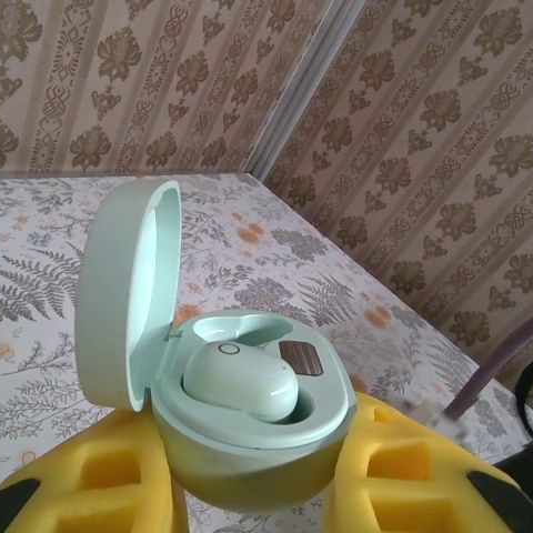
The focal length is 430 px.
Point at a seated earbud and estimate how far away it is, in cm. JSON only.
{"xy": [235, 376], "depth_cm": 7.5}
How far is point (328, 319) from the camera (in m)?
0.610
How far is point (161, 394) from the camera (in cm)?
7.8
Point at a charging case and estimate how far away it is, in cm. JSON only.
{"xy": [243, 463], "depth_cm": 6.7}
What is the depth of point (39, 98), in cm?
51.7
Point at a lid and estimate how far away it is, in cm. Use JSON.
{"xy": [127, 289], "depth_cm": 6.2}
